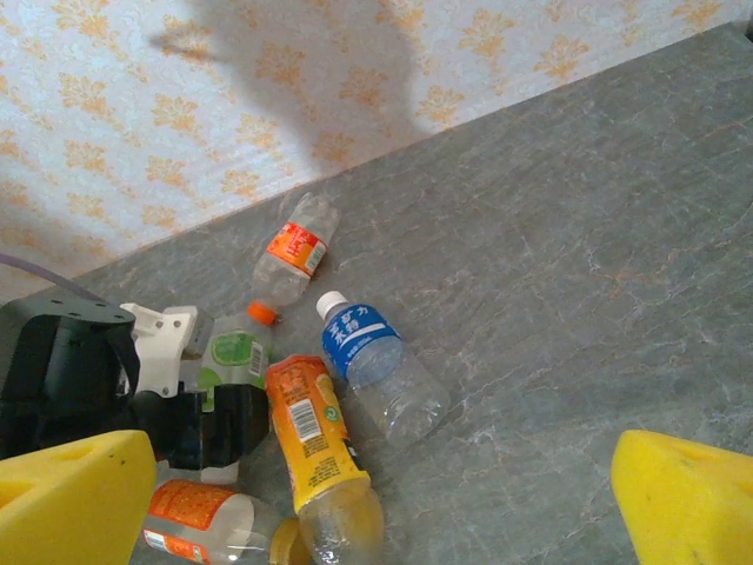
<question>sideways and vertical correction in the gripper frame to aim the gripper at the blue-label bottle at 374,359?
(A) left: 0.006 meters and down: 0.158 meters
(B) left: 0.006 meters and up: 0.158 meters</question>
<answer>A</answer>
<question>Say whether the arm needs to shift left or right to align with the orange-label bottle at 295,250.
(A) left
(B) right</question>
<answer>A</answer>
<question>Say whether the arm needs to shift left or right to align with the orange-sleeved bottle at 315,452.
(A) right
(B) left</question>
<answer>B</answer>
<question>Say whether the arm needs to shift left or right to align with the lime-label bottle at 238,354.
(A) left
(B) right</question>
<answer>A</answer>
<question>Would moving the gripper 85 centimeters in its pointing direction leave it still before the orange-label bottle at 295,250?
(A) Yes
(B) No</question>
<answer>B</answer>
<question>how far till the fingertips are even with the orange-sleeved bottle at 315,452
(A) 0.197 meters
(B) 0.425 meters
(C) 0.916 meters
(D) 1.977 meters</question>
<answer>A</answer>
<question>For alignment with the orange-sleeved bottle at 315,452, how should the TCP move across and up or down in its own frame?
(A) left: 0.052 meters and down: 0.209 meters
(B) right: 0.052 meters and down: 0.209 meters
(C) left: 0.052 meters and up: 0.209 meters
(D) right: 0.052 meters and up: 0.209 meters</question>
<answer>A</answer>
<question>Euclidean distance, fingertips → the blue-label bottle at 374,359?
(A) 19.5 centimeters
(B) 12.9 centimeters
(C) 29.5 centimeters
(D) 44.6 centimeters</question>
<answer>C</answer>
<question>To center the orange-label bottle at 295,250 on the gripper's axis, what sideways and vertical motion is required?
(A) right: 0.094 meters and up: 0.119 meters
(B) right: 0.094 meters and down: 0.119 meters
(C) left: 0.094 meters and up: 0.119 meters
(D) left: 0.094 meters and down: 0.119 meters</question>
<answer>D</answer>
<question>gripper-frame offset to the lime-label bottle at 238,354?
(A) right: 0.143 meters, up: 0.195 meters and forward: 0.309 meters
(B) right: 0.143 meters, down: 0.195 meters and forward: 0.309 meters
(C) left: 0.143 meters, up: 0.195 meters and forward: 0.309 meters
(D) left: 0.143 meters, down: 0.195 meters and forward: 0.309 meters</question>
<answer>D</answer>
